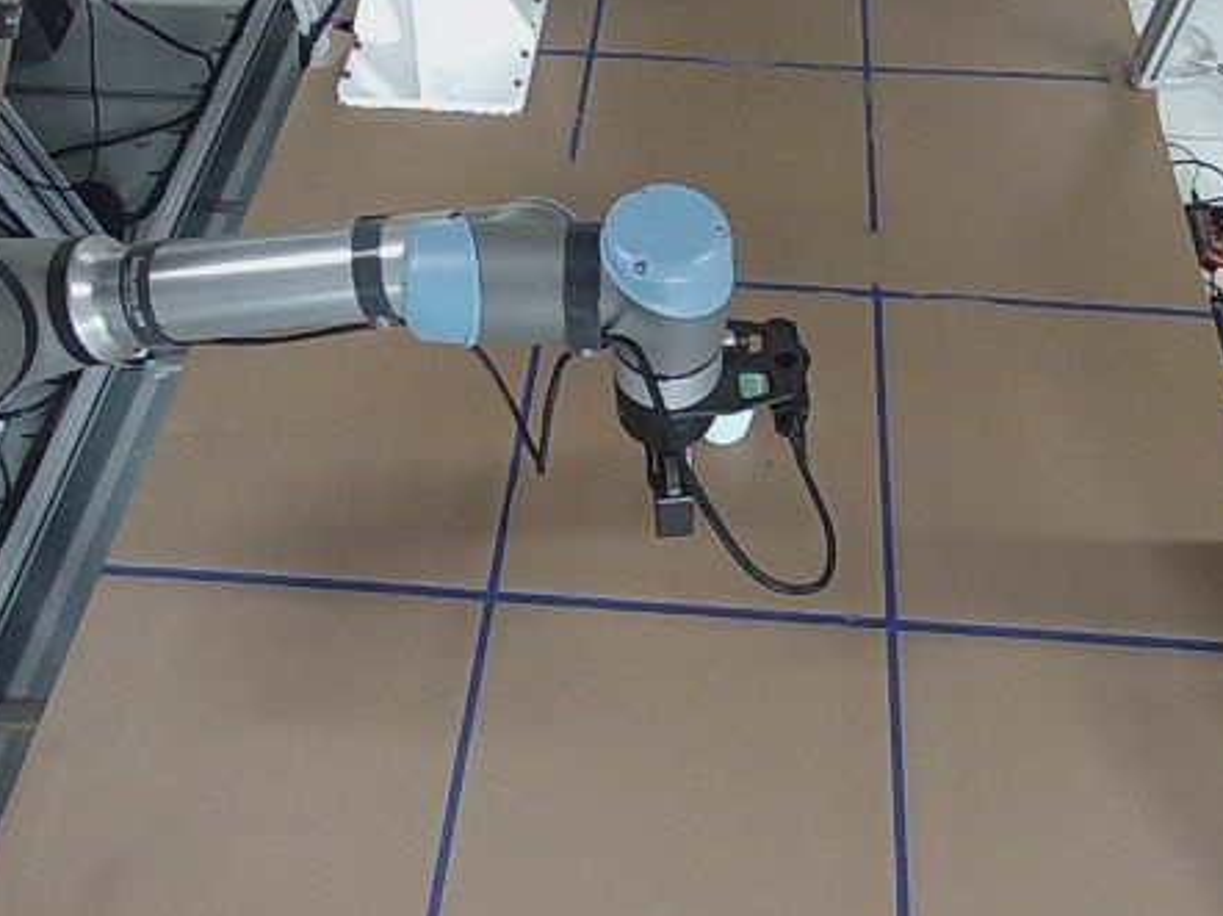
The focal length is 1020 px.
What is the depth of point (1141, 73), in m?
1.41
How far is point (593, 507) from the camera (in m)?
1.08
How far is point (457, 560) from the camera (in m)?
1.05
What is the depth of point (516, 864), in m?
0.89
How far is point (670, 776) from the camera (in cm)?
92.9
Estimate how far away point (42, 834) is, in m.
0.90
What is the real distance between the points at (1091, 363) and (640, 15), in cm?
82.0
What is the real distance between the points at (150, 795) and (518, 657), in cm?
34.4
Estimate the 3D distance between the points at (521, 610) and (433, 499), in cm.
15.9
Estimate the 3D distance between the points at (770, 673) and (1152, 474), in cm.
47.1
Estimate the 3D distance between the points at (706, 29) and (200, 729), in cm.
110.0
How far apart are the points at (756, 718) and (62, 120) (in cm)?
229.1
